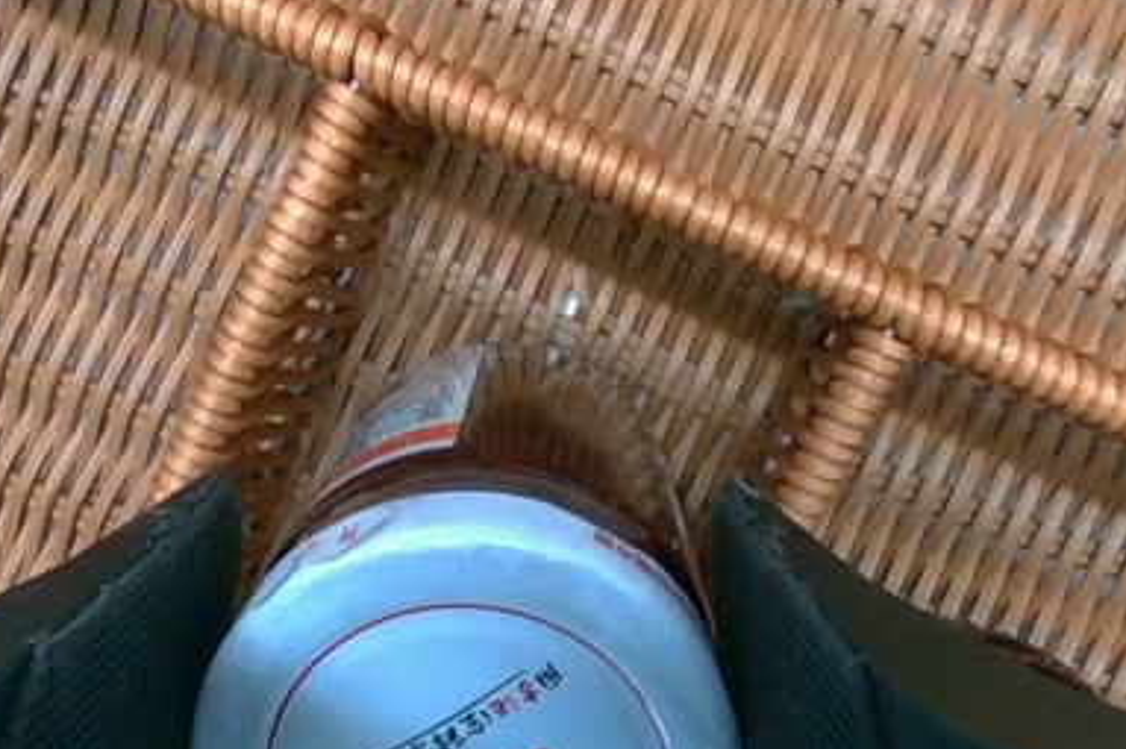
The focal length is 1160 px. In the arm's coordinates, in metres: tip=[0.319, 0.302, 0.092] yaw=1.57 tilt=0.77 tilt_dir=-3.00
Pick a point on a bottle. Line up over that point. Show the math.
Bottle: at (468, 741)
Where the gripper would land: (475, 506)
Gap right in the image ≈ 0.007 m
Gap up in the image ≈ -0.013 m
Image right, in the arm's axes = (cos(yaw), sin(yaw)) = (cos(1.57), sin(1.57)) = (0.001, 1.000)
Image up, in the arm's axes = (-sin(yaw), cos(yaw)) = (-1.000, 0.001)
Move = gap right * image right + gap up * image up = 0.007 * (0.001, 1.000) + (-0.013) * (-1.000, 0.001) = (0.013, 0.007) m
Goal = tip + move = (0.319, 0.302) + (0.013, 0.007) = (0.332, 0.309) m
Distance to move = sqrt(0.013^2 + 0.007^2) = 0.015 m
Lined up to begin with (within 0.02 m)? 0.015 < 0.02, so yes
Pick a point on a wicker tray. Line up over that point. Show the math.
Wicker tray: at (912, 60)
Where the gripper would land: (475, 506)
Gap right in the image ≈ 0.065 m
Gap up in the image ≈ 0.065 m
Image right, in the arm's axes = (cos(yaw), sin(yaw)) = (cos(1.57), sin(1.57)) = (0.001, 1.000)
Image up, in the arm's axes = (-sin(yaw), cos(yaw)) = (-1.000, 0.001)
Move = gap right * image right + gap up * image up = 0.065 * (0.001, 1.000) + 0.065 * (-1.000, 0.001) = (-0.065, 0.065) m
Goal = tip + move = (0.319, 0.302) + (-0.065, 0.065) = (0.254, 0.367) m
Distance to move = sqrt((-0.065)^2 + 0.065^2) = 0.092 m
Lined up to begin with (within 0.02 m)? 0.092 >= 0.02, so no
